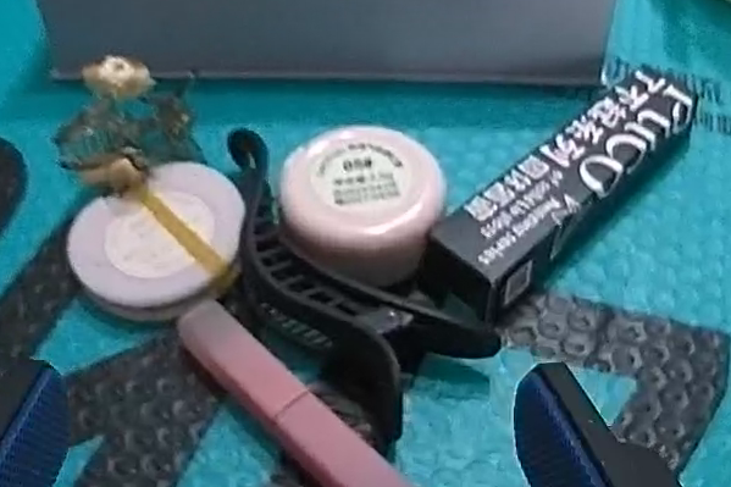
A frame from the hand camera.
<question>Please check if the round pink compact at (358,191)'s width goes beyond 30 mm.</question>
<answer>yes</answer>
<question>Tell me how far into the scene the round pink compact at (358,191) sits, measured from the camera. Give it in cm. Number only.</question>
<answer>21.0</answer>
